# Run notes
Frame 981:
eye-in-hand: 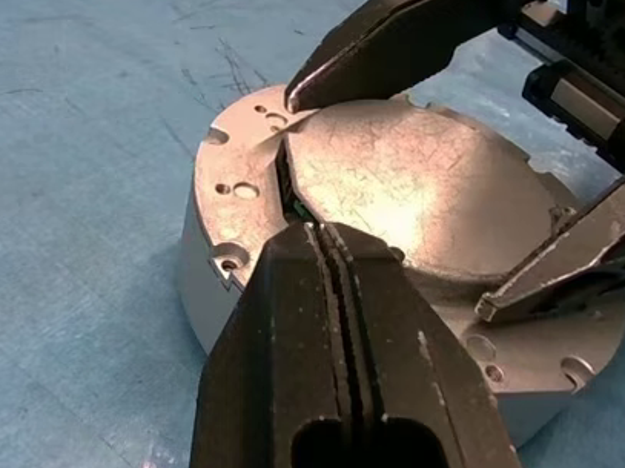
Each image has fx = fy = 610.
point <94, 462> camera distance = 0.104 meters
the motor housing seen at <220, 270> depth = 0.106 meters
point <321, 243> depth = 0.095 meters
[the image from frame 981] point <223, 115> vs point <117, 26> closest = point <223, 115>
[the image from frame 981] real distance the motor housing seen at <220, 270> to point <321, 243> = 0.021 meters
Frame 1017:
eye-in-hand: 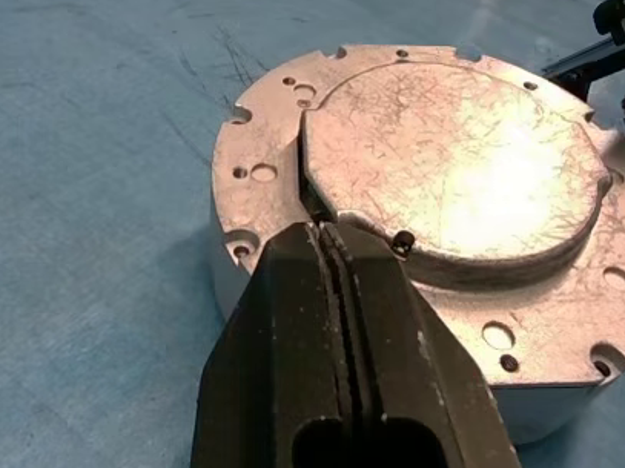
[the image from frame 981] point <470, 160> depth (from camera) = 0.139 meters
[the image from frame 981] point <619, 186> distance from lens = 0.113 meters
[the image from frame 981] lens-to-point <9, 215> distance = 0.140 meters
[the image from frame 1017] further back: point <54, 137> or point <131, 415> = point <54, 137>
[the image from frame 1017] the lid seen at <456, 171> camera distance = 0.121 meters
